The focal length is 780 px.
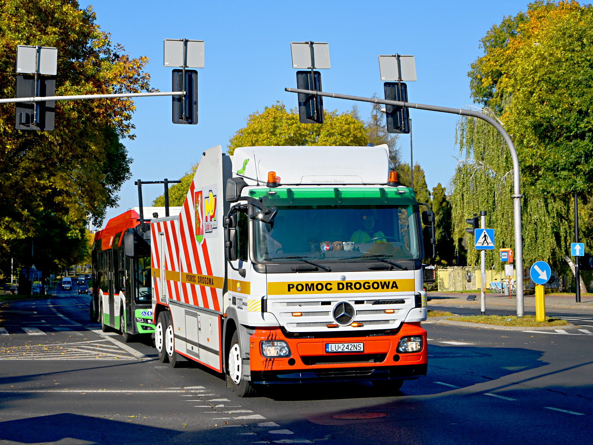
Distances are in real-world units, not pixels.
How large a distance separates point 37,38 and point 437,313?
16.5 m

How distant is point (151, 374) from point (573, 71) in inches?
751

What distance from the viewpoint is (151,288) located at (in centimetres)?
1792

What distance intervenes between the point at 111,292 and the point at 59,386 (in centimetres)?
958

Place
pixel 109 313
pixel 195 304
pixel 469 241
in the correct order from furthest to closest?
1. pixel 469 241
2. pixel 109 313
3. pixel 195 304

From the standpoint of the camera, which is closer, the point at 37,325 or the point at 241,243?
the point at 241,243

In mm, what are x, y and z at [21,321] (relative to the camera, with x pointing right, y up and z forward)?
(-11213, -4019, 31574)

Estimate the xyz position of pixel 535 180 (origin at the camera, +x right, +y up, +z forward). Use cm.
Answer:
(965, 170, 3140)

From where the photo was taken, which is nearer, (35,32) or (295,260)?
(295,260)

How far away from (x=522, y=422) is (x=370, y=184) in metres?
3.76

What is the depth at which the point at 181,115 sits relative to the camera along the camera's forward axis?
52.1ft

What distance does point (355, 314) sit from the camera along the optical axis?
381 inches

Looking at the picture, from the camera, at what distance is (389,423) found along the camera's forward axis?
27.5ft

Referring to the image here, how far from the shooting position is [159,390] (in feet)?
37.1

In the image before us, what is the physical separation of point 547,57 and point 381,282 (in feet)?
71.0

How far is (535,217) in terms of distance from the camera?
39.5 meters

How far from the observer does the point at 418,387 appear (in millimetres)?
11198

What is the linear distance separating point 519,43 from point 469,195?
1108 cm

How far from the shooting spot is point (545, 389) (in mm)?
10787

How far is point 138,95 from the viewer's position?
54.7 feet

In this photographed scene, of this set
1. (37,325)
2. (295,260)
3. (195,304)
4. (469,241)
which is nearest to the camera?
(295,260)

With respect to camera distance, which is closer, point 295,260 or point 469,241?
point 295,260

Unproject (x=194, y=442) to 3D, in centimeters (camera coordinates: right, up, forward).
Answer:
(-100, -214, 756)
